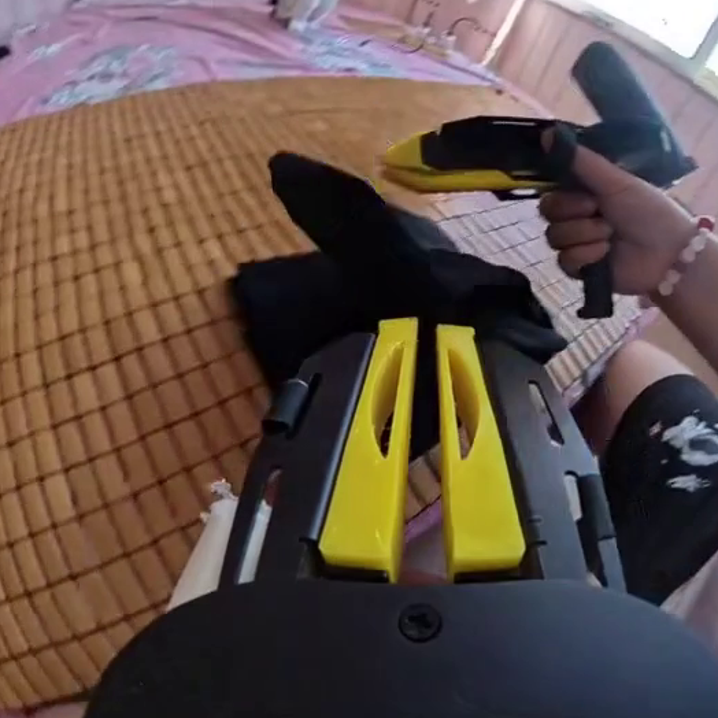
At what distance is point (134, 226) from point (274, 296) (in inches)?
8.74

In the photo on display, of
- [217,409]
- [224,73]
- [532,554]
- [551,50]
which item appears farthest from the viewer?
[551,50]

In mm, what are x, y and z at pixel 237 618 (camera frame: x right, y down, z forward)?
(-20, 40, 52)

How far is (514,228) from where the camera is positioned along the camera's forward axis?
1.952 ft

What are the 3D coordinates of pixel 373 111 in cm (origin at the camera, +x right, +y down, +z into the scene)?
(1.3, -53.9, 74.2)

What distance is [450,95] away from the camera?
0.93 m

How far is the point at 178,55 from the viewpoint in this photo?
0.76 m

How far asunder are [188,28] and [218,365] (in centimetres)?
124.0

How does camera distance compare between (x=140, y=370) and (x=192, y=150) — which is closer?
(x=140, y=370)

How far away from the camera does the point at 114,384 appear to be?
0.33 m

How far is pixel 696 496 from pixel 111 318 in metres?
0.60

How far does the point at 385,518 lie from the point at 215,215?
0.50m

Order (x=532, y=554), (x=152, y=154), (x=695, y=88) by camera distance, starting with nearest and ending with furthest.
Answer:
(x=532, y=554)
(x=152, y=154)
(x=695, y=88)

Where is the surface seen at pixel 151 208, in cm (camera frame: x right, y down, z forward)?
(-28.2, -18.7, 45.5)

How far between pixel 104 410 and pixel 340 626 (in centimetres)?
34.8

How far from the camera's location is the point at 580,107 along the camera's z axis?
4.453ft

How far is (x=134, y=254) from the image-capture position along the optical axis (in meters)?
0.41

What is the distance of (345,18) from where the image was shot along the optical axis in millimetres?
1256

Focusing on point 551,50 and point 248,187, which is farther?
point 551,50

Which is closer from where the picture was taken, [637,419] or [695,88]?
[637,419]

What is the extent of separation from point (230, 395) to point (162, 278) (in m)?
0.16

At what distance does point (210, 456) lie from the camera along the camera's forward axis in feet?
1.04

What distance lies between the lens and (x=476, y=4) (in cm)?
138.4
